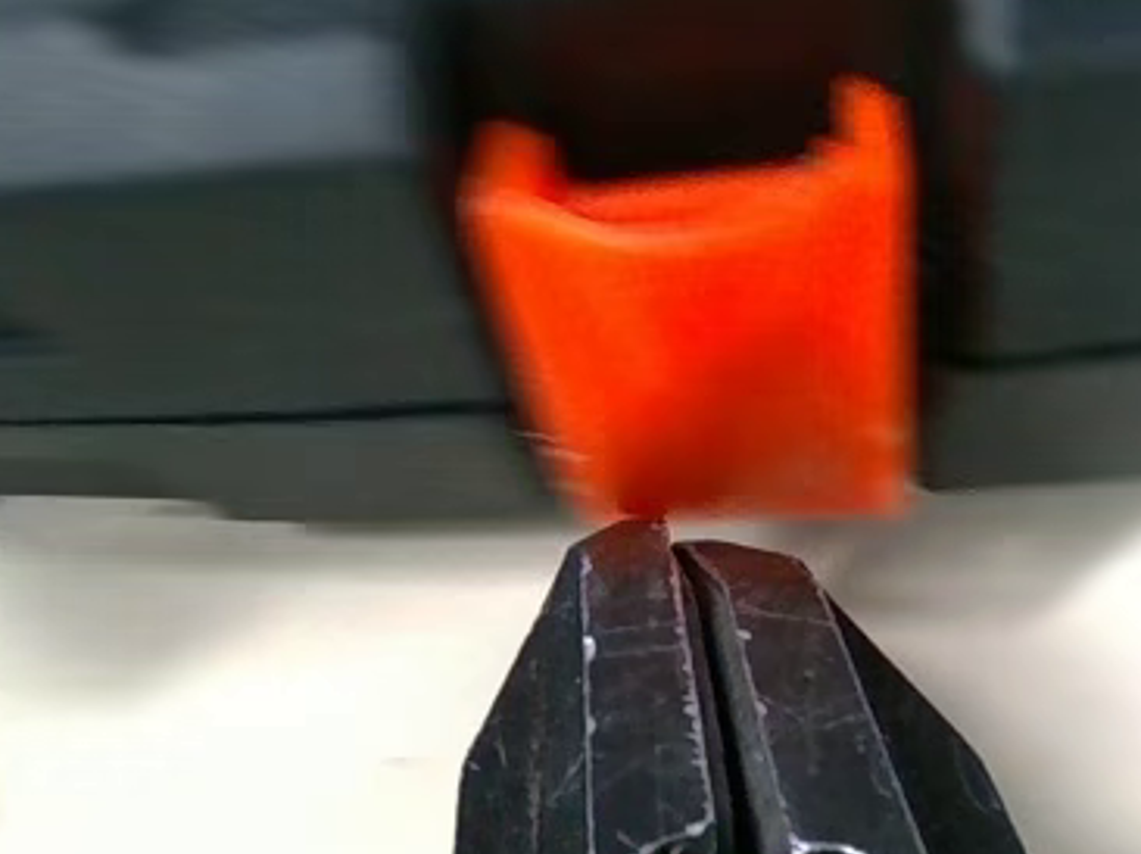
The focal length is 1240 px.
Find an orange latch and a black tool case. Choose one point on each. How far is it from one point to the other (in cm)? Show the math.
Orange latch: at (706, 325), depth ≈ 8.4 cm
Black tool case: at (38, 123), depth ≈ 8.4 cm
Gap in the image plane ≈ 4.8 cm
Depth gap = 8.4 - 8.4 = 0.0 cm
Straight-line distance = sqrt(gap in the image plane^2 + depth gap^2) = sqrt(4.8^2 + 0.0^2) = 4.8 cm
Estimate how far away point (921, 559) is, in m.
0.12
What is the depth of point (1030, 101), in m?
0.07
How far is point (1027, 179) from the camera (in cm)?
7.6
